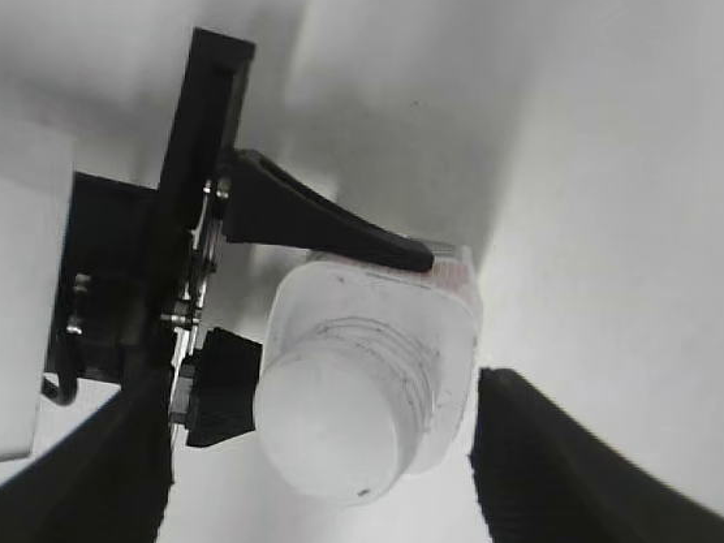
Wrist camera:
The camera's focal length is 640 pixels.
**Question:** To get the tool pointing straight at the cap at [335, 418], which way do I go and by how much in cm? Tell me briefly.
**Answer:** The offset is 0.3 centimeters right and 1.5 centimeters down.

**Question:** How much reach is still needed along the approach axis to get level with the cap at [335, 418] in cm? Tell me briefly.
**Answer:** 2.0 centimeters along the approach axis.

